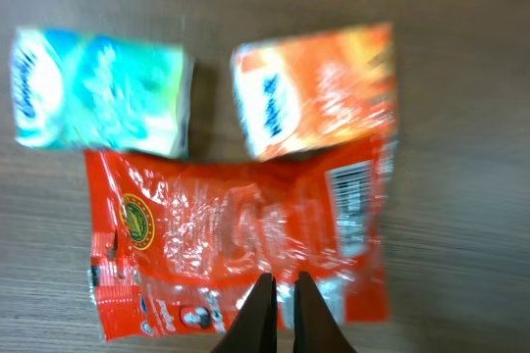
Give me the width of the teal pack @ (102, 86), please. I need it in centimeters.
4.9 cm
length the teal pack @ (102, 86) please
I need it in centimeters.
7.6 cm
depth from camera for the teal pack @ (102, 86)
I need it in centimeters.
13.8 cm
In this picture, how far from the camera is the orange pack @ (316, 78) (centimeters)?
14.0 cm
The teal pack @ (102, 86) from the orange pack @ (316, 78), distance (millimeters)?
94 mm
